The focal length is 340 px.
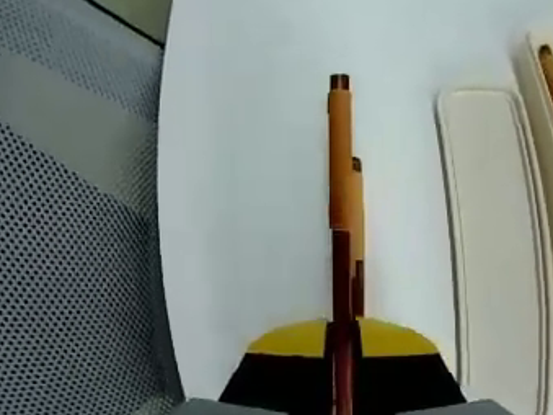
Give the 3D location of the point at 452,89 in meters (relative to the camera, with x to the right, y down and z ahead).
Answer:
(0.104, -0.070, 0.178)

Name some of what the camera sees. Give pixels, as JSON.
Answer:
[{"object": "thin stiff chopstick", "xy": [338, 167]}]

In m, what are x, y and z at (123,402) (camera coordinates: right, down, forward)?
(-0.100, 0.123, 0.175)

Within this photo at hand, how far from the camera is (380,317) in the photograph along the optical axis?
6.59 inches

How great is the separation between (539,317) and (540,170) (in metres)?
0.088

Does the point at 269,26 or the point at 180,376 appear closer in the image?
the point at 180,376

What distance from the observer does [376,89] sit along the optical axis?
189 millimetres

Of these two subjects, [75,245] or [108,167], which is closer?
[75,245]

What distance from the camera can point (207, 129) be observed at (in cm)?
20.7

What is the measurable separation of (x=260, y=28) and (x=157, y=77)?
0.274ft

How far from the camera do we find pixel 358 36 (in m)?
0.198

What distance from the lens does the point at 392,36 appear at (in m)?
0.193

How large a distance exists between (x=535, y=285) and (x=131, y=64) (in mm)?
294

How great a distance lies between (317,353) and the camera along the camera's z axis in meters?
0.091

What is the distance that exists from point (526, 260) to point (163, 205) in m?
0.213

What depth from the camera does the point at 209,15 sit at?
0.742 feet

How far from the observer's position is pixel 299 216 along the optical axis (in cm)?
18.6

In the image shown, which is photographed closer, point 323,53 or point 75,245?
point 75,245
